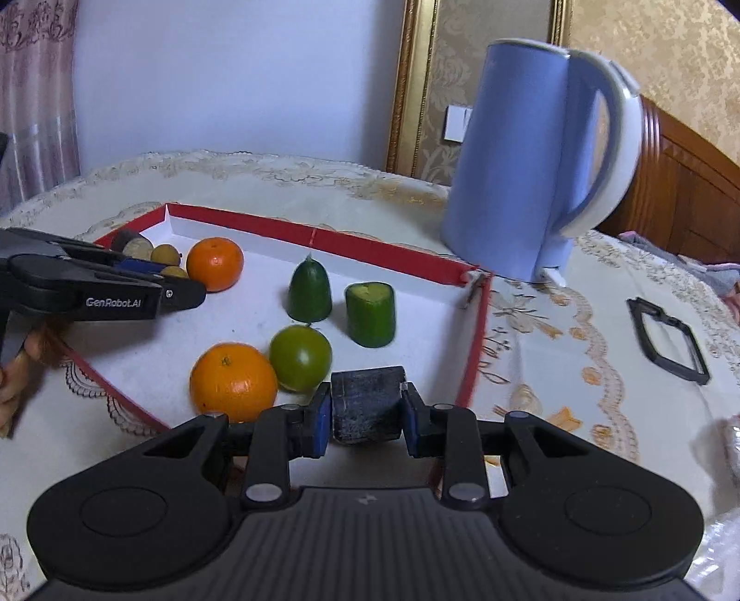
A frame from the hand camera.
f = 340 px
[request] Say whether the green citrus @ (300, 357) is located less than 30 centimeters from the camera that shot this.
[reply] Yes.
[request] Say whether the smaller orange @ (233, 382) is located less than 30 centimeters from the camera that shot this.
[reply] Yes.
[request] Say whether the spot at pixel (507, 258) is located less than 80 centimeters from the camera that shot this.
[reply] Yes.
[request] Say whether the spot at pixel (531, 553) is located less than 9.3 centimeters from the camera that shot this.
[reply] Yes.
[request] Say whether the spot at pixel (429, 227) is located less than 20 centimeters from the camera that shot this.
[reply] No.
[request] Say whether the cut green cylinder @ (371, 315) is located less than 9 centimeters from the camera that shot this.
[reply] No.
